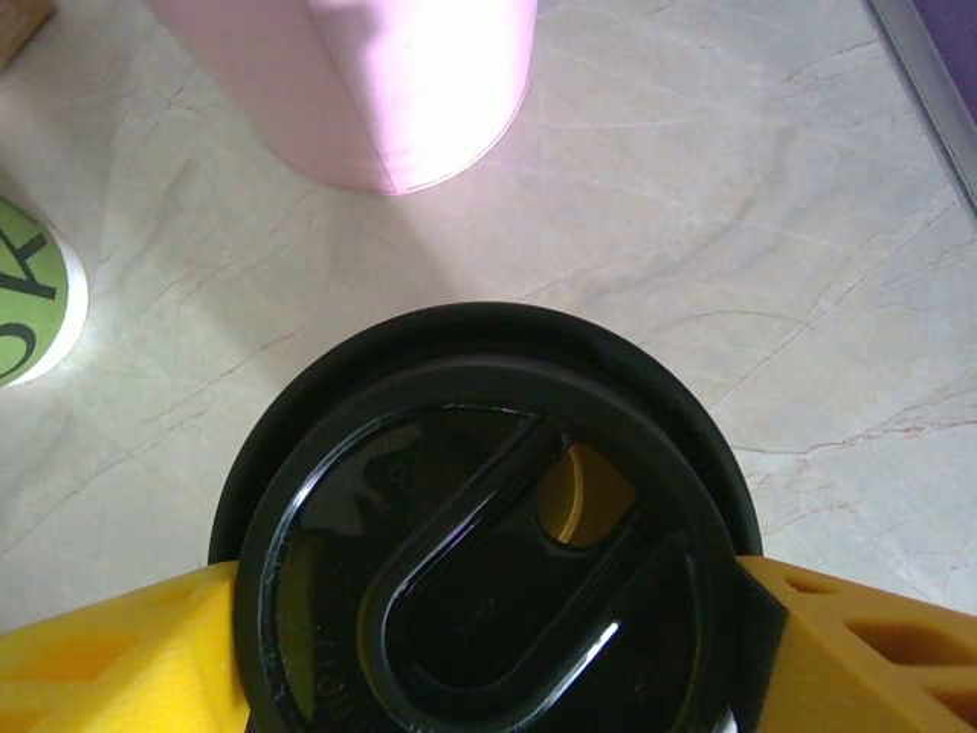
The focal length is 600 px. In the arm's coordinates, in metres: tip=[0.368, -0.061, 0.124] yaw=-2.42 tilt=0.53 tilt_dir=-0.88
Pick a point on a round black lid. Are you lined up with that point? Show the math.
Round black lid: pixel (489, 535)
Spot straight below the gripper: (491, 594)
Offset right in the picture ≈ 0.000 m
Offset up in the picture ≈ 0.011 m
Picture right, in the arm's axes = (cos(yaw), sin(yaw)) = (cos(-2.42), sin(-2.42)) = (-0.751, -0.661)
Picture up, in the arm's axes = (-sin(yaw), cos(yaw)) = (0.661, -0.751)
Move = offset right × picture right + offset up × picture up = 0.000 × (-0.751, -0.661) + 0.011 × (0.661, -0.751) = (0.007, -0.008) m
New position = tip + move = (0.368, -0.061) + (0.007, -0.008) = (0.375, -0.069) m
Distance to move = √(0.007² + (-0.008)²) = 0.011 m
Lined up (within 0.02 m)? 0.011 < 0.02, so yes
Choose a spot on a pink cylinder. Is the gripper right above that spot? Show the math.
Pink cylinder: pixel (397, 77)
Spot straight below the gripper: (491, 594)
Offset right in the picture ≈ -0.018 m
Offset up in the picture ≈ 0.105 m
Picture right, in the arm's axes = (cos(yaw), sin(yaw)) = (cos(-2.42), sin(-2.42)) = (-0.751, -0.661)
Picture up, in the arm's axes = (-sin(yaw), cos(yaw)) = (0.661, -0.751)
Move = offset right × picture right + offset up × picture up = -0.018 × (-0.751, -0.661) + 0.105 × (0.661, -0.751) = (0.083, -0.067) m
New position = tip + move = (0.368, -0.061) + (0.083, -0.067) = (0.451, -0.128) m
Distance to move = √(0.083² + (-0.067)²) = 0.107 m
Lined up (within 0.02 m)? 0.107 ≥ 0.02, so no
